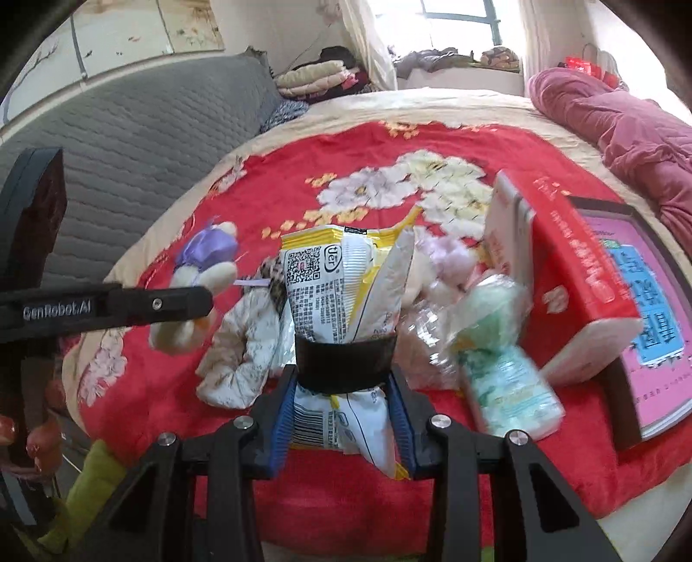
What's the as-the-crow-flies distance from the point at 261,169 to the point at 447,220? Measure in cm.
48.5 cm
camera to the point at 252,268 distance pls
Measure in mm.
306 mm
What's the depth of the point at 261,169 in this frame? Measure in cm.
56.9 cm
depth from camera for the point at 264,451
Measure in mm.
67 mm
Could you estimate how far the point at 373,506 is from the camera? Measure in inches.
4.9 in
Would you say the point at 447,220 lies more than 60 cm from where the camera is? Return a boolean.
false
